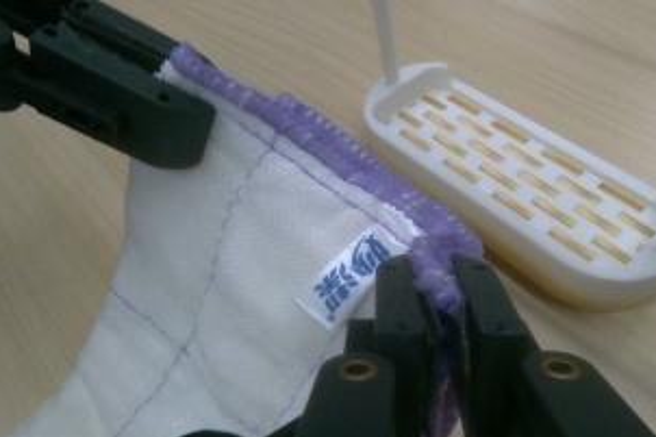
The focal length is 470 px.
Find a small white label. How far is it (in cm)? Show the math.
Pixel: (331, 298)
Opposite edges: (333, 260), (367, 290)
Size in the image = √((367 - 333)² + (290 - 260)²) = 45 px
Real size ≈ 1.0 cm
Depth = focal length × real size / size in the image = 470 × 1.0 / 45 = 10.4 cm
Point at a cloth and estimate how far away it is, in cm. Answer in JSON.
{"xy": [318, 192], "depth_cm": 11.2}
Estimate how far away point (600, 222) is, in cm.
20.3
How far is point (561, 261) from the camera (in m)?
0.182
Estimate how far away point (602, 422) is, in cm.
5.8
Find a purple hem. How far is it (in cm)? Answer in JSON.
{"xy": [448, 240], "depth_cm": 10.5}
